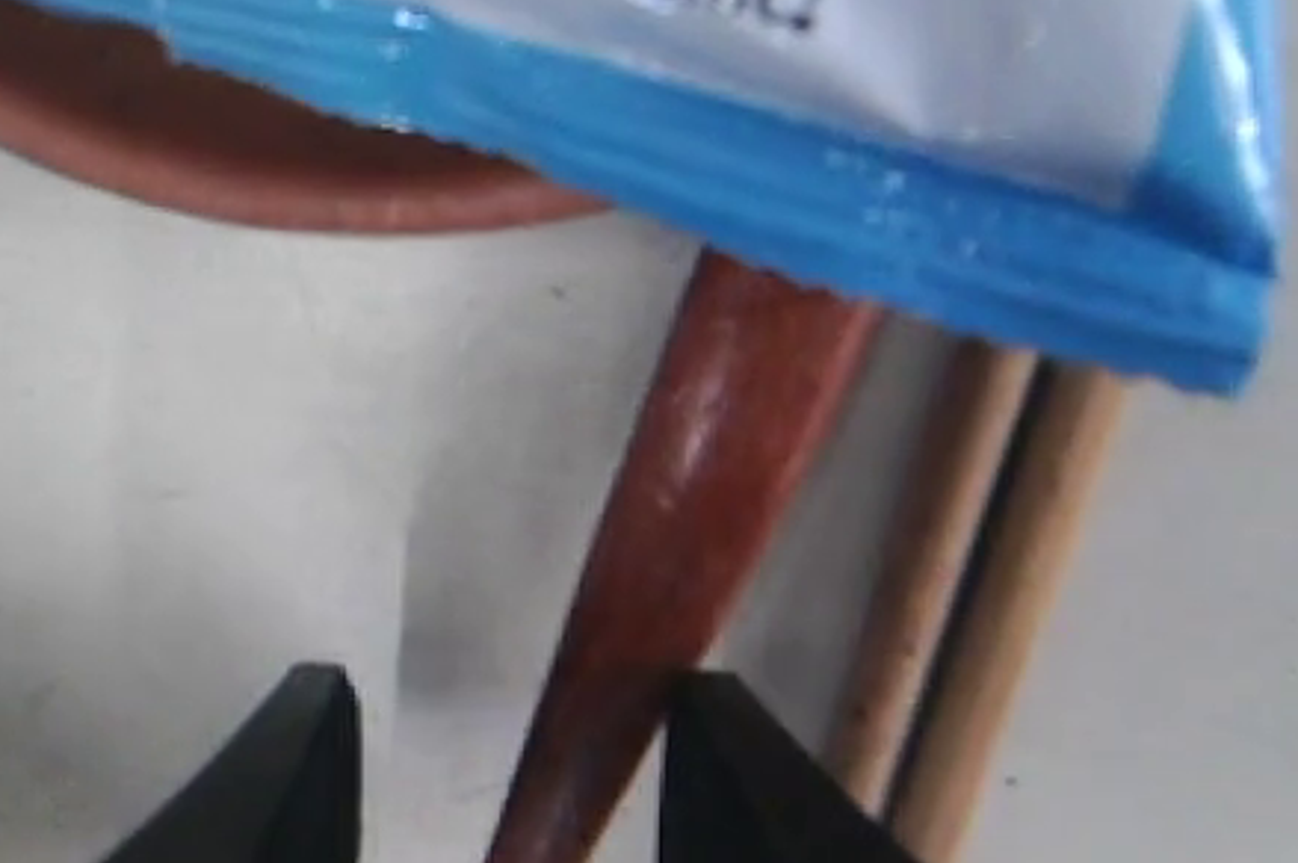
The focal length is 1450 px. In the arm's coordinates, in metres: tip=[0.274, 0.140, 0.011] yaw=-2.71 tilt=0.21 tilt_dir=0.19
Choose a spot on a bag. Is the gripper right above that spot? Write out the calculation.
Bag: at (906, 25)
Where the gripper would land: (507, 771)
Offset right in the image ~ 0.023 m
Offset up in the image ~ 0.065 m
Image right, in the arm's axes = (cos(yaw), sin(yaw)) = (cos(-2.71), sin(-2.71)) = (-0.908, -0.418)
Image up, in the arm's axes = (-sin(yaw), cos(yaw)) = (0.418, -0.908)
Move = offset right * image right + offset up * image up = 0.023 * (-0.908, -0.418) + 0.065 * (0.418, -0.908) = (0.006, -0.069) m
Goal = tip + move = (0.274, 0.140) + (0.006, -0.069) = (0.280, 0.071) m
Length of the move = sqrt(0.006**2 + (-0.069)**2) = 0.069 m
Lined up (within 0.02 m)? 0.069 >= 0.02, so no
